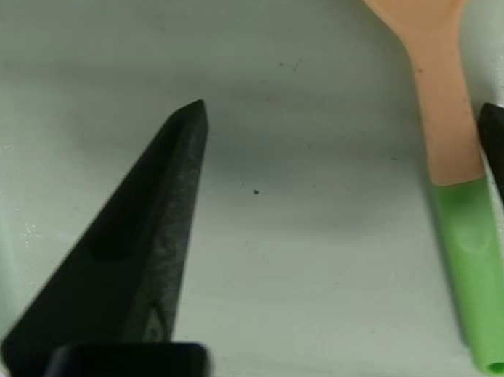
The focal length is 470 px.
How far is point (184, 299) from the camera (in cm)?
15.5
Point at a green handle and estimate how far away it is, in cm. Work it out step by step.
Position in the image: (464, 201)
Edges: (451, 283), (503, 274)
Apparent size = √((503 − 451)² + (283 − 274)²) = 53 px
True size ≈ 1.5 cm
Distance from the camera = focal length × true size ÷ apparent size = 470 × 1.5 ÷ 53 = 13.3 cm
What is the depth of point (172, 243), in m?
0.09
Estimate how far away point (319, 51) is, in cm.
12.0
